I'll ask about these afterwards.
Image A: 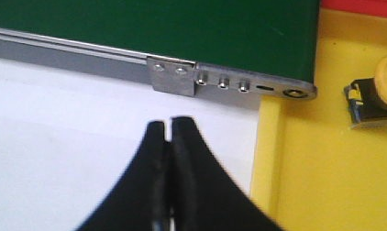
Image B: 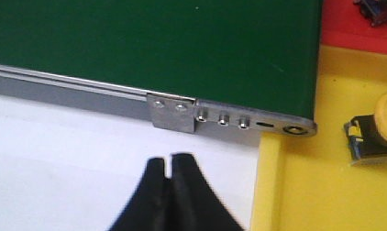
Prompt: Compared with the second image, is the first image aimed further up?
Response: no

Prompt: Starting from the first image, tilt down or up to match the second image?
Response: up

